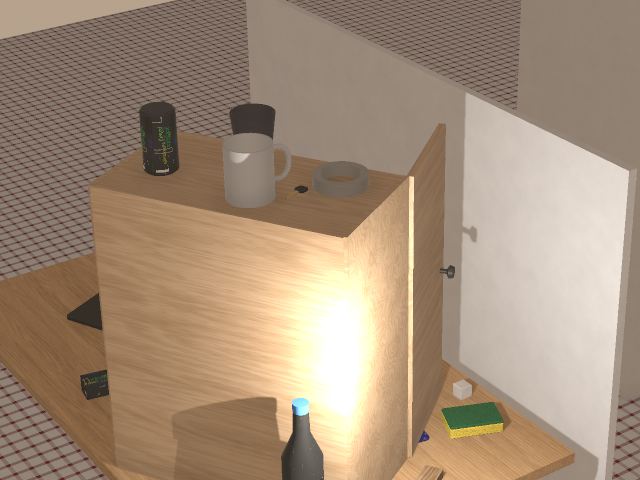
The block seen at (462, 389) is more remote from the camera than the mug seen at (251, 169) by 59 cm.
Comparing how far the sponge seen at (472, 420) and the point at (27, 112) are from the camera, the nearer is the sponge seen at (472, 420).
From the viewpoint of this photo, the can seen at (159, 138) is 275 cm away.
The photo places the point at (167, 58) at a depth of 714 cm.
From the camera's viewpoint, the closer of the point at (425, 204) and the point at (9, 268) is the point at (425, 204).
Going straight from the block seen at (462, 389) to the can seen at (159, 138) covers 90 cm.
